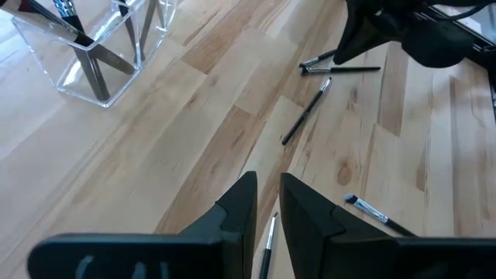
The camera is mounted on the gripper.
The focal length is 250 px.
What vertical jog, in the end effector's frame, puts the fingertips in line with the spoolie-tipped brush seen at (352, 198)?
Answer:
down by 9.8 cm
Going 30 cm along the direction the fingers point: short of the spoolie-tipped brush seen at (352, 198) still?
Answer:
no
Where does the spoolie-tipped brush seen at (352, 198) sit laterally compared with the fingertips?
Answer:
right by 10.2 cm
